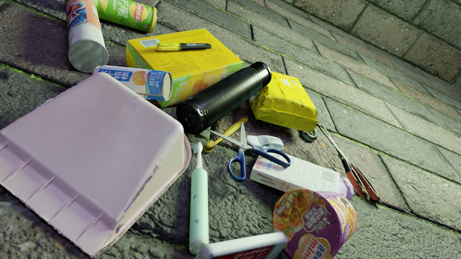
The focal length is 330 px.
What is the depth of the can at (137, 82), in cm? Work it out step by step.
Edge pixels: (92, 73), (172, 81)
True span across the view ≈ 14.5 cm
Apparent span = √((172 - 92)² + (81 - 73)²) = 80 px
Depth = focal length · true span / apparent span = 330 · 14.5 / 80 = 59.8 cm
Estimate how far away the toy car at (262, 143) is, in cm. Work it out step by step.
Edge pixels: (246, 138), (283, 145)
True span across the view ≈ 8.0 cm
Apparent span = √((283 - 246)² + (145 - 138)²) = 38 px
Depth = focal length · true span / apparent span = 330 · 8.0 / 38 = 69.5 cm
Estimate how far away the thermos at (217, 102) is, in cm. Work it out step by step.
Edge pixels: (181, 124), (269, 67)
True span across the view ≈ 22.0 cm
Apparent span = √((269 - 181)² + (124 - 67)²) = 105 px
Depth = focal length · true span / apparent span = 330 · 22.0 / 105 = 69.1 cm
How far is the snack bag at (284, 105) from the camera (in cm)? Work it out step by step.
Edge pixels: (250, 98), (317, 116)
True span across the view ≈ 17.8 cm
Apparent span = √((317 - 250)² + (116 - 98)²) = 69 px
Depth = focal length · true span / apparent span = 330 · 17.8 / 69 = 85.1 cm
